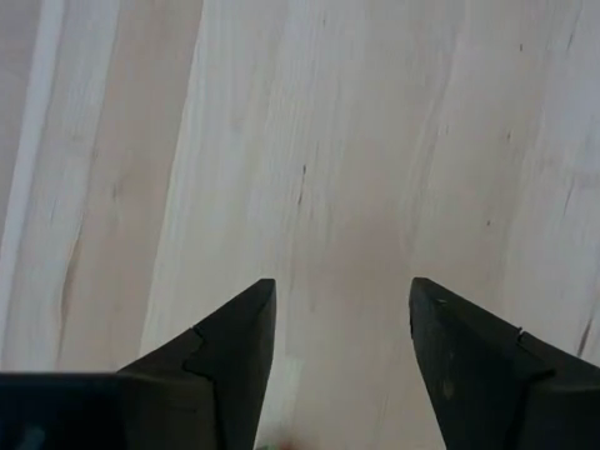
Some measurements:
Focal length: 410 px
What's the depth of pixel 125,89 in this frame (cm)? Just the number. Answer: 23
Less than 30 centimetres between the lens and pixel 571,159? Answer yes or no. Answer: Yes.
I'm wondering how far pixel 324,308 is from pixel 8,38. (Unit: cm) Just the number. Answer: 24
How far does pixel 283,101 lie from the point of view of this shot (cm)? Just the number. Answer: 22
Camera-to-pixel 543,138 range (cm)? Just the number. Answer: 21
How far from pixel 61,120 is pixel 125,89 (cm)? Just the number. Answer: 4
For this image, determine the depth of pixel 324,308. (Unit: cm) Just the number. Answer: 22
